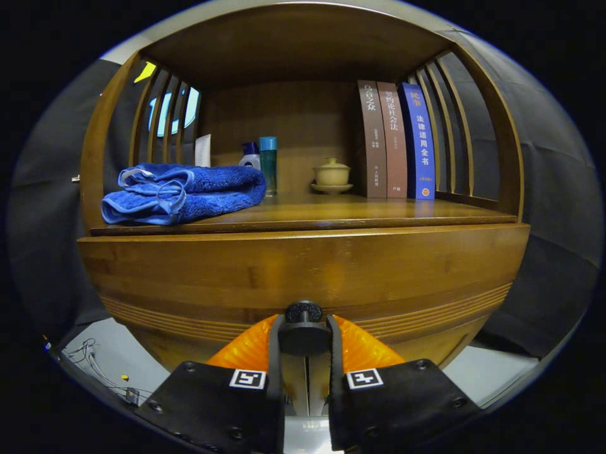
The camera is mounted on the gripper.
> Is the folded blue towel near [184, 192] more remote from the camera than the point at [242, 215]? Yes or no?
no
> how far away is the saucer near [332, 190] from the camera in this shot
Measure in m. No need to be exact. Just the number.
0.40
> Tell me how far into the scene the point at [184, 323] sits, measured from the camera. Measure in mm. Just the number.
148
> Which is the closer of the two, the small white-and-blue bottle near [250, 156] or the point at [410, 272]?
point at [410, 272]
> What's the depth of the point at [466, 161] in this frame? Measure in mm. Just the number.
232
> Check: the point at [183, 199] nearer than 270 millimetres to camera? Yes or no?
yes
